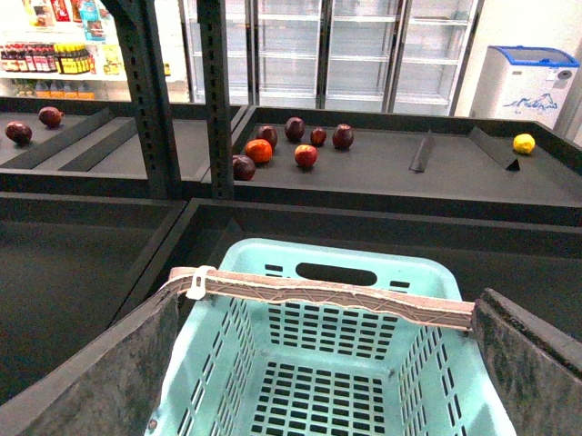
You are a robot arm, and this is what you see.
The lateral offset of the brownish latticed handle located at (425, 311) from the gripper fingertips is 3.7 inches to the right.
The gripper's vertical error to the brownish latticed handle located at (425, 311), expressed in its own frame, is 5.1 inches down.
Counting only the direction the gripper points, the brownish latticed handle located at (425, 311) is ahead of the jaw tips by 5.1 inches.
